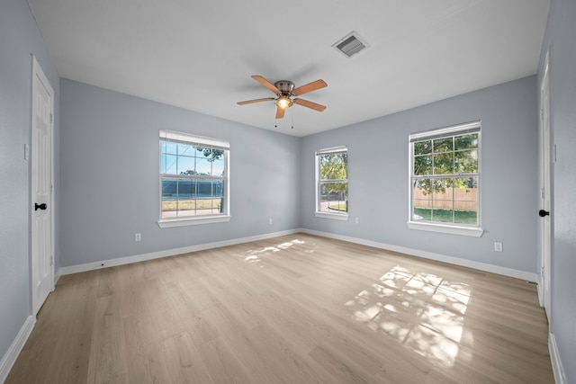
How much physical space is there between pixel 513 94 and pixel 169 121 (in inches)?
201

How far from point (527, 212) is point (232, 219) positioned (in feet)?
15.2

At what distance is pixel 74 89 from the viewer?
2971 mm

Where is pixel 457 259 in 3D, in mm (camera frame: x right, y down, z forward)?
(2609, 1038, 3334)

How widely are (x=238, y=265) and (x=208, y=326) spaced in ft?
4.85

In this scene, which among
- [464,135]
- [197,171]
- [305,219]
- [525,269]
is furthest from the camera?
[305,219]

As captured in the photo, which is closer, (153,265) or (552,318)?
(552,318)

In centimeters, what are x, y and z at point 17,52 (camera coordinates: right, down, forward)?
(-198, -102, 159)

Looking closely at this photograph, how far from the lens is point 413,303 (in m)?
2.21

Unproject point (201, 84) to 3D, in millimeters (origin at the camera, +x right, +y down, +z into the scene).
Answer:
(-1218, -1502, 3041)

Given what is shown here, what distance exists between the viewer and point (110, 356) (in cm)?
150

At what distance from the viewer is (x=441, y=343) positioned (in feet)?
5.33

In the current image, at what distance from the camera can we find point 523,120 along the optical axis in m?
2.80

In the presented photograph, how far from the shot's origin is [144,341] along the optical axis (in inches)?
64.9

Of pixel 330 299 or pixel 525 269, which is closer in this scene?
pixel 330 299

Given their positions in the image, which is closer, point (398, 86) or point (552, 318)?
point (552, 318)

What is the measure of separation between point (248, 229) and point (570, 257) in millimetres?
4457

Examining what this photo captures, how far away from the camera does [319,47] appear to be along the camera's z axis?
2.24 metres

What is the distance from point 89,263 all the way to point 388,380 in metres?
3.84

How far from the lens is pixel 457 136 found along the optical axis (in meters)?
3.39

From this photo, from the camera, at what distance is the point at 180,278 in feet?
9.32

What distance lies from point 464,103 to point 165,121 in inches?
189

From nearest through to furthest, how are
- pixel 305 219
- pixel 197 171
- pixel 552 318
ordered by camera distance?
pixel 552 318 → pixel 197 171 → pixel 305 219
